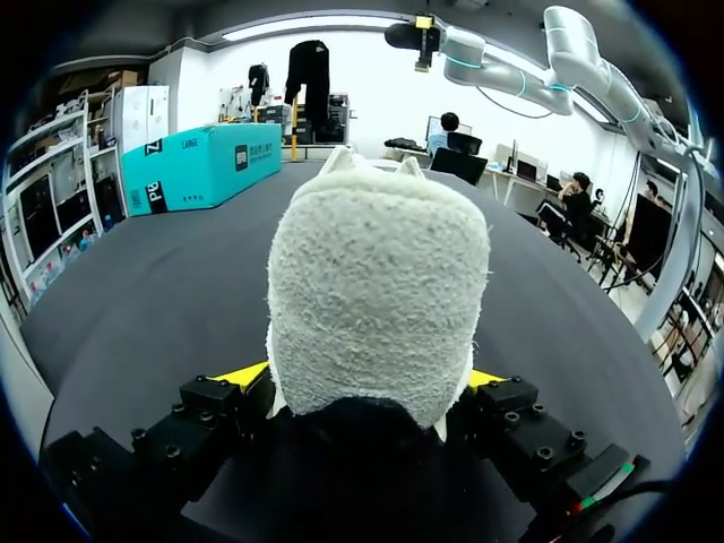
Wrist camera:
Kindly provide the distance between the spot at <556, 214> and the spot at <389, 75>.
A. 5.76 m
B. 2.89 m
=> B.
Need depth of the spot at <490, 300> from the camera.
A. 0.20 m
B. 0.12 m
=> A.
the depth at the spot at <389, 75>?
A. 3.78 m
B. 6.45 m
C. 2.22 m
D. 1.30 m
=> C.
